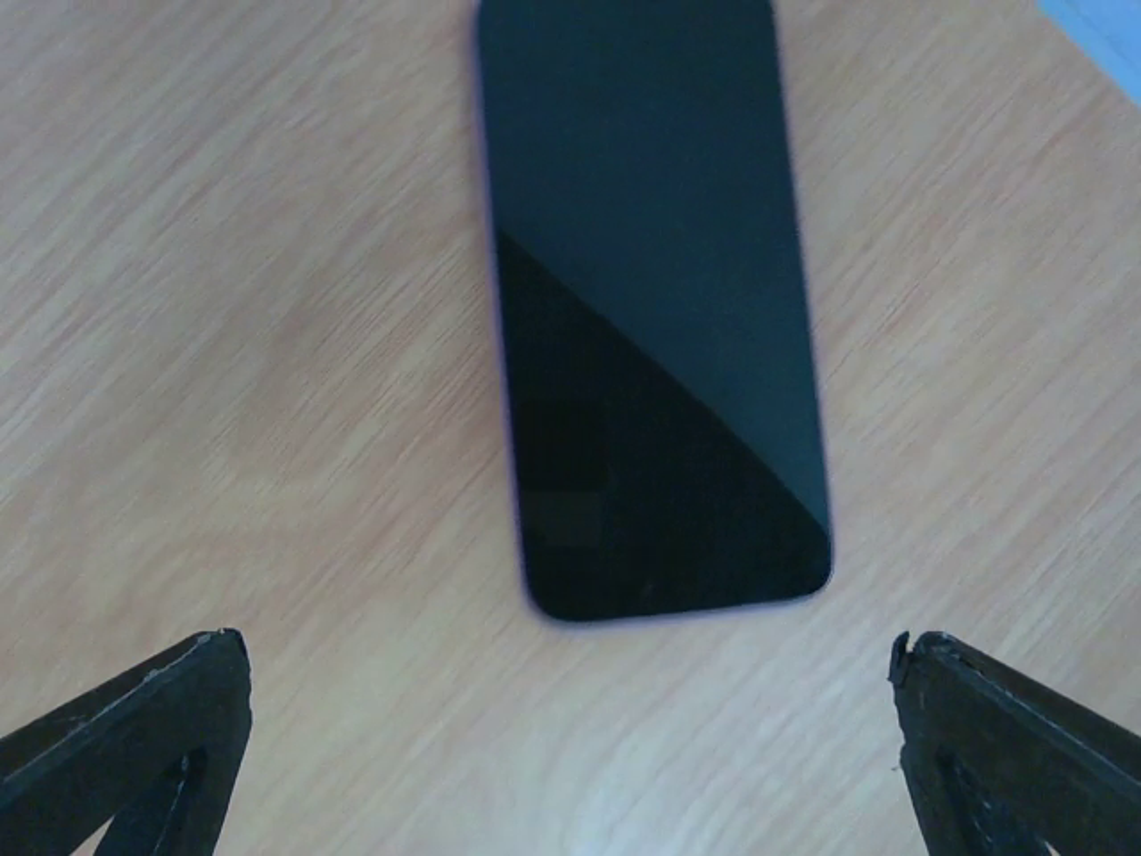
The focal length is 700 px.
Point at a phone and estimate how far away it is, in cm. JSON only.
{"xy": [667, 444], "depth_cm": 15.8}
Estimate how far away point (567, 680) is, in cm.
16.3
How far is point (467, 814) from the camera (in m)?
0.162
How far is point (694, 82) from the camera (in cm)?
15.9
